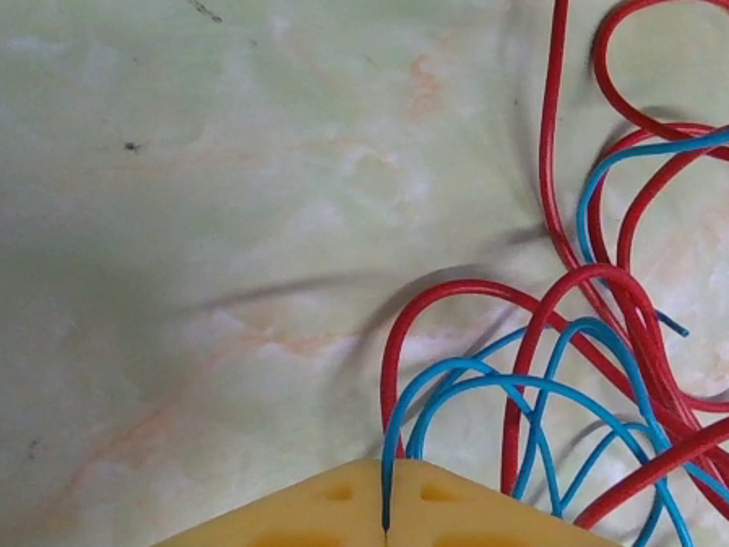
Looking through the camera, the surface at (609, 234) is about 16.9 cm away.
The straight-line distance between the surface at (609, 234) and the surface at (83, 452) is 13.4 cm.
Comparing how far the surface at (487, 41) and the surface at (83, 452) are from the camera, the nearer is the surface at (83, 452).
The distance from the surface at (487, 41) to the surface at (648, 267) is 7.7 cm.
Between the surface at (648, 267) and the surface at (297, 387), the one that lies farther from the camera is the surface at (648, 267).
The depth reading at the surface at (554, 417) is 15.7 cm.
